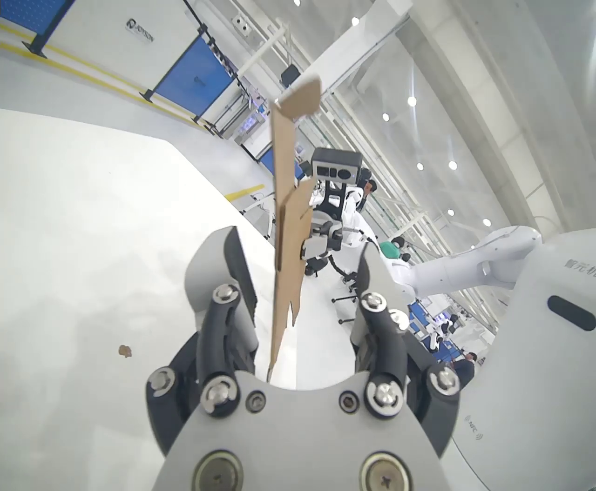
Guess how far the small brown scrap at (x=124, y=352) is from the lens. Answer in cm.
20.8 cm.
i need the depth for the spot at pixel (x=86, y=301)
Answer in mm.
208 mm.
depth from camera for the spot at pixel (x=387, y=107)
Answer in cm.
534.2 cm.
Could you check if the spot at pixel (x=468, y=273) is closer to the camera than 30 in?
Yes.
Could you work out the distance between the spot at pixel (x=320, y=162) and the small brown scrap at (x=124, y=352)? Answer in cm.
30.0 cm.
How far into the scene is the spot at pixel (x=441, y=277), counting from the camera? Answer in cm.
52.7 cm.
